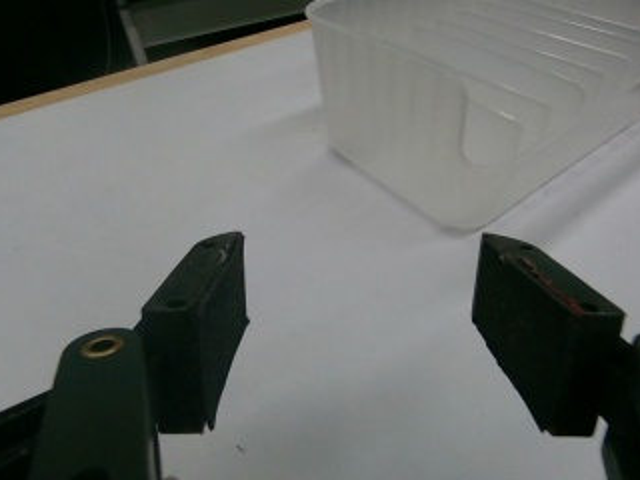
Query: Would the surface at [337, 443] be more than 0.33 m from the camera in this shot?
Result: no
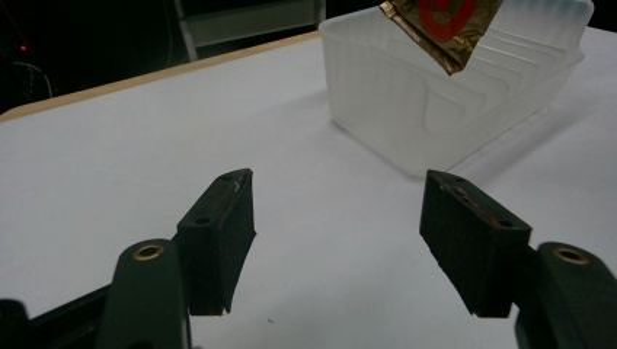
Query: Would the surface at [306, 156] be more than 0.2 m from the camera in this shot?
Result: yes
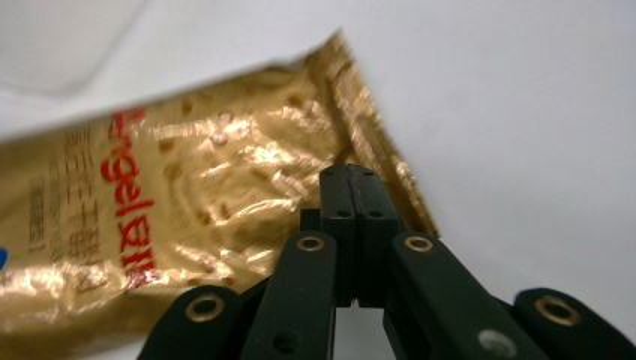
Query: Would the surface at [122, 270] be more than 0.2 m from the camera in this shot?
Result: no
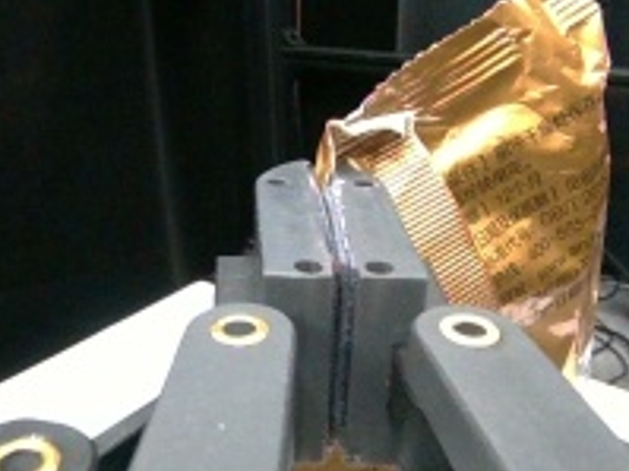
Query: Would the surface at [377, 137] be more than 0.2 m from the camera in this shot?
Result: no
